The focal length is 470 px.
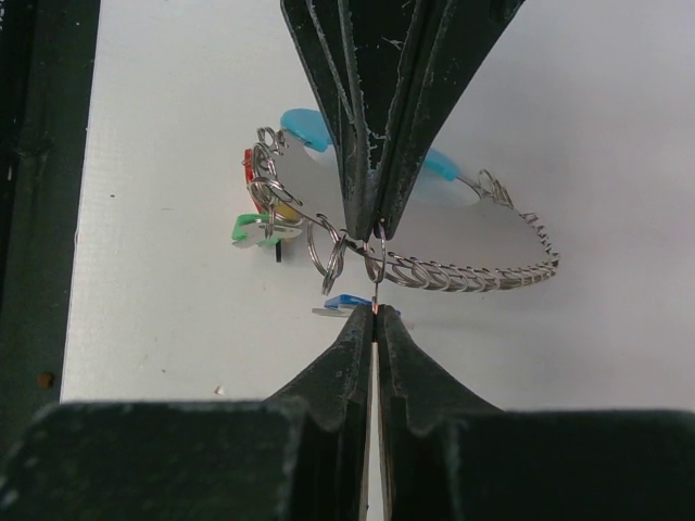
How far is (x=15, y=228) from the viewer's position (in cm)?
24.3

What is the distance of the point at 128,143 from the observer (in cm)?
24.7

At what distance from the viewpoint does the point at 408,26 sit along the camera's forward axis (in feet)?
0.320

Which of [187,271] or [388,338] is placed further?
[187,271]

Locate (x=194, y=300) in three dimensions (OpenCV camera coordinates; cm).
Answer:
(-7.7, 2.0, 24.3)

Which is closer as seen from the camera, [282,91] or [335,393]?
[335,393]

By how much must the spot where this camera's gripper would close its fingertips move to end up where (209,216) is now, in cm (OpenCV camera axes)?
(-8.1, -4.0, 10.1)

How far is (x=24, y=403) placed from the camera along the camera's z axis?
0.762 ft

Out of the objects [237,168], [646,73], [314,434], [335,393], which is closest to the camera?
[314,434]

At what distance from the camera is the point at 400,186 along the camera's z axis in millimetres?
132

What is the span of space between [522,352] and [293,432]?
0.898ft

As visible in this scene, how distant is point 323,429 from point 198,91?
10.06 inches

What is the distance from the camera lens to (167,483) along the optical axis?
0.031 m

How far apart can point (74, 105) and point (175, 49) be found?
61 millimetres

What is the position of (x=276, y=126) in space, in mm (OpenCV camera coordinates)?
(-39, -75, 266)

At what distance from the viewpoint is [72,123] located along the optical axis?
10.05 inches

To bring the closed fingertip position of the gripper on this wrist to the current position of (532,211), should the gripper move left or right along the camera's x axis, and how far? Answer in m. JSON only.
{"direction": "right", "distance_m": 0.112}

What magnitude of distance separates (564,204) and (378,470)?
0.264 metres

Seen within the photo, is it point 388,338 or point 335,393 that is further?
point 388,338

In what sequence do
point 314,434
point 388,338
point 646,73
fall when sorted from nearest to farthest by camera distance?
point 314,434 → point 388,338 → point 646,73

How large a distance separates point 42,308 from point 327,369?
20.8 centimetres

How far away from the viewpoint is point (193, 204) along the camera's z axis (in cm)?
25.0

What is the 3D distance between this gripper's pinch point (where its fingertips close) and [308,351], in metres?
0.110

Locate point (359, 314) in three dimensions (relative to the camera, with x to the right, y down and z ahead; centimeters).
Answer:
(0.4, 1.5, 13.2)

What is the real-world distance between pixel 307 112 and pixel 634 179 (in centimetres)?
23.7

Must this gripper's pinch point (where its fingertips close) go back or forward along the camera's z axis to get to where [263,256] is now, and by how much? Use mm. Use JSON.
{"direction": "forward", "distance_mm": 104}

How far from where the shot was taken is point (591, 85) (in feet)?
1.060
